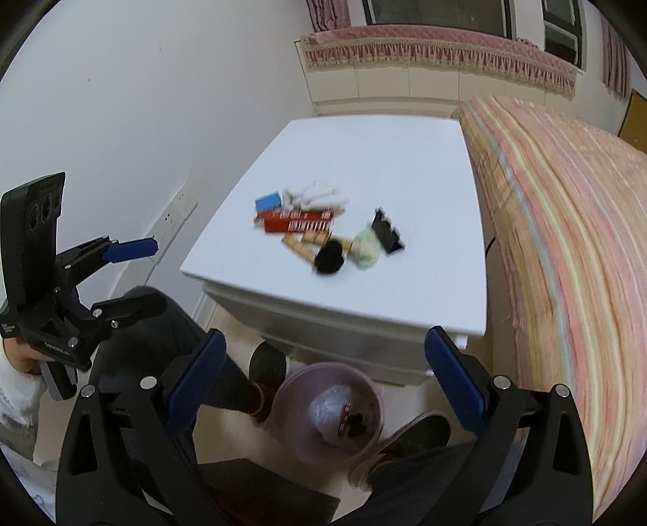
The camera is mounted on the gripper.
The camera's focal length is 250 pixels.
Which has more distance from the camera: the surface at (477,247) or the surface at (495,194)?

the surface at (495,194)

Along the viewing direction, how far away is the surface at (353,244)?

23.0cm

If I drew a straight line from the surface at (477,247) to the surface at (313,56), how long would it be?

163.9cm

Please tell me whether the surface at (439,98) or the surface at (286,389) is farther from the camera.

the surface at (439,98)

